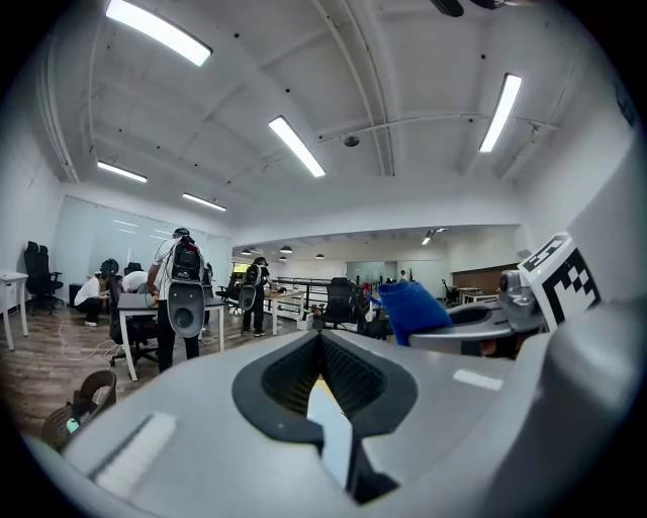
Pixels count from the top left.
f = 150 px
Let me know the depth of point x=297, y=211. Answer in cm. about 415.5 cm
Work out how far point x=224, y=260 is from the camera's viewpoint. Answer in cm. about 522.0 cm
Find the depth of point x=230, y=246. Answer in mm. about 5439 mm
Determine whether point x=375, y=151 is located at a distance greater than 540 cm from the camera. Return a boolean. false
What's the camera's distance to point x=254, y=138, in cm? about 253.6 cm
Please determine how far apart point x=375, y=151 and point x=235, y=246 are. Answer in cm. about 541.2 cm
